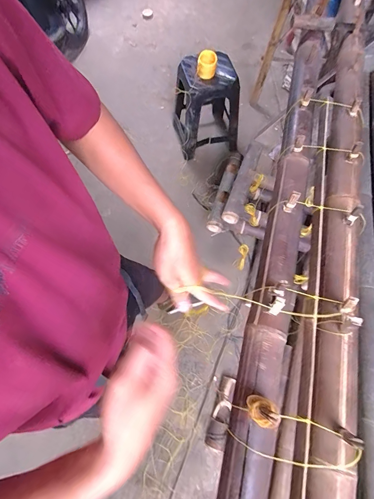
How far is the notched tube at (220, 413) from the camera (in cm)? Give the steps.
Opposite edges: (228, 376), (213, 449)
Physical size ≈ 32.6 cm
Size in the image = √((228 - 213)² + (449 - 376)²) = 75 px
Focal length ≈ 290 px
Depth = focal length × physical size / size in the image = 290 × 32.6 / 75 = 126.1 cm
